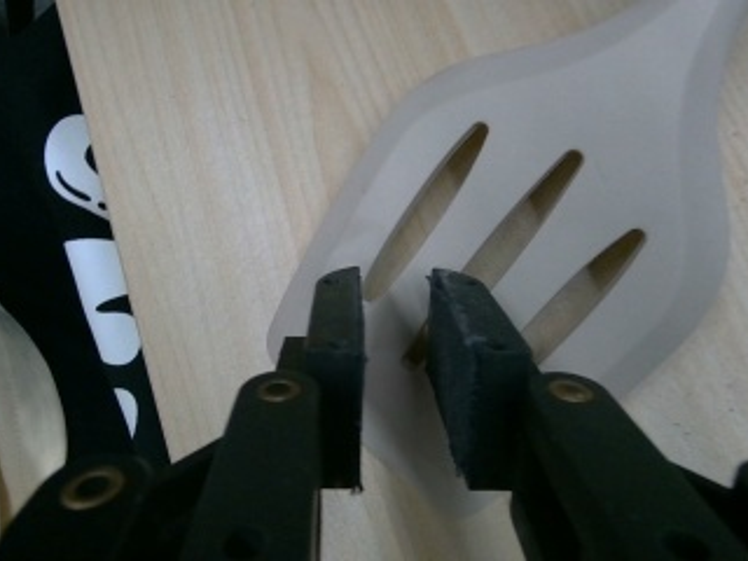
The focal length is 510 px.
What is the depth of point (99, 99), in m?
0.150
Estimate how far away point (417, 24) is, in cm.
13.5
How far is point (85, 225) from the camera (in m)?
0.149
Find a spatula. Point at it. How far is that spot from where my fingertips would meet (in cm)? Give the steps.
Where the fingertips would meet: pixel (392, 309), depth ≈ 11.2 cm
Spatula: pixel (534, 181), depth ≈ 12.1 cm
Forward = object depth - fingertip depth = 12.1 - 11.2 = 0.9 cm
Right of the fingertips ≈ 3.5 cm
Down from the fingertips ≈ -3.0 cm
Distance = sqrt(forward^2 + right^2 + down^2) = sqrt(0.9^2 + 3.5^2 + (-3.0)^2) = 4.7 cm
